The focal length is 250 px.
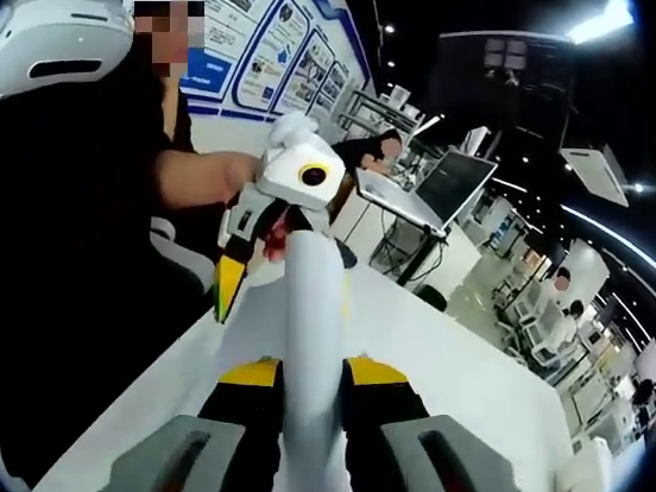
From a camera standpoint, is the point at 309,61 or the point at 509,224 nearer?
the point at 309,61

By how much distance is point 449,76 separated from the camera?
659 mm

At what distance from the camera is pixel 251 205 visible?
214 mm

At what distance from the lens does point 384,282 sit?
0.55m

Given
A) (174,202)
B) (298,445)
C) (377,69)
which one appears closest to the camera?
(298,445)

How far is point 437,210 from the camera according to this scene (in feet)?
2.17

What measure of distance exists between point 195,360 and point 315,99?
11.521 feet

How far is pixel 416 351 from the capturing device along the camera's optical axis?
39.8 centimetres

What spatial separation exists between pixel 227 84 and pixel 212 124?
0.33 m

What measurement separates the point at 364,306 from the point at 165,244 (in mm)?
398

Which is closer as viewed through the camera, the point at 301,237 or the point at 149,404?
the point at 301,237

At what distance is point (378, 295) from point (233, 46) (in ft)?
5.81

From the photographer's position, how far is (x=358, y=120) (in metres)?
4.44

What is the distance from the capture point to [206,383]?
0.20 meters

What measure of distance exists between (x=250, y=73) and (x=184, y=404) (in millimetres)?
2115

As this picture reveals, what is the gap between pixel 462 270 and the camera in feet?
5.83

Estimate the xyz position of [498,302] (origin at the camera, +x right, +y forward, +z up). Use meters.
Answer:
(3.000, 3.561, -0.972)

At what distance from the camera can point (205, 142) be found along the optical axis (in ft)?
5.38

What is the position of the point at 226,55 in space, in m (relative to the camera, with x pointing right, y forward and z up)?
(-0.654, 1.209, 1.286)

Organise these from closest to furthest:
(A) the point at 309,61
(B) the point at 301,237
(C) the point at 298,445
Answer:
(C) the point at 298,445, (B) the point at 301,237, (A) the point at 309,61

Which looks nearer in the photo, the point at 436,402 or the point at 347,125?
the point at 436,402

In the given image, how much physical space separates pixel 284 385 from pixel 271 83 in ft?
8.11

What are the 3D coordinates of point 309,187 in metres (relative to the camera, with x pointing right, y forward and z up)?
(-0.017, 0.232, 0.056)
